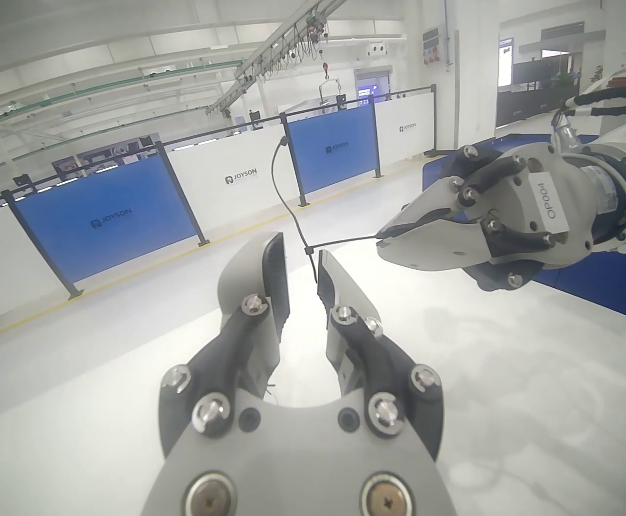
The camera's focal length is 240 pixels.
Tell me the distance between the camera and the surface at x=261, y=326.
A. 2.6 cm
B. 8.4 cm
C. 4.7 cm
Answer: B.
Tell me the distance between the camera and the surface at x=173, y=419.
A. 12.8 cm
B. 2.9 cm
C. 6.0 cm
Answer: C.
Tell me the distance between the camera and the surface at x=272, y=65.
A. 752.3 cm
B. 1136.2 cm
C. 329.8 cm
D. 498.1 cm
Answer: D.
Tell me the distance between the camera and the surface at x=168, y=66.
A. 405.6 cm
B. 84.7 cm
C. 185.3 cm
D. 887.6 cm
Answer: A.
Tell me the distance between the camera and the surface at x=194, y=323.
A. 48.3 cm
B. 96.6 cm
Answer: A.
